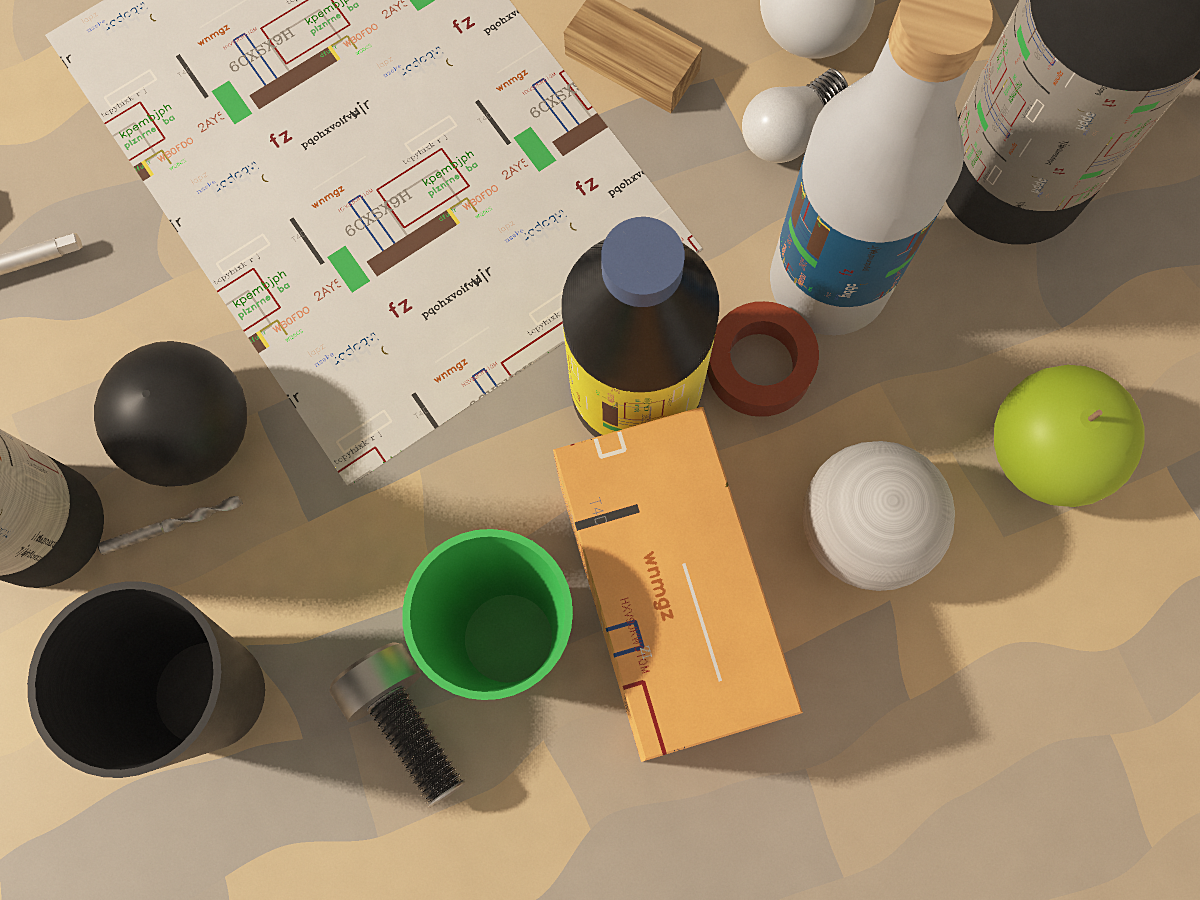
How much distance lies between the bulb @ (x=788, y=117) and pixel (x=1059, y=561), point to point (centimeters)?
24.7 centimetres
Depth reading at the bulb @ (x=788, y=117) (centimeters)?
62.2 centimetres
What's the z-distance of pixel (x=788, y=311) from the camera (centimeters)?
61.6 centimetres
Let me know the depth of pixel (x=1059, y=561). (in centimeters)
60.5 centimetres
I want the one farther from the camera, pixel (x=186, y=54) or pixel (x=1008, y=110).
Pixel (x=186, y=54)
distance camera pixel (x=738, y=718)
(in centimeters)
51.5 centimetres
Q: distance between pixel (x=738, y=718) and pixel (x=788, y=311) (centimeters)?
20.3 centimetres
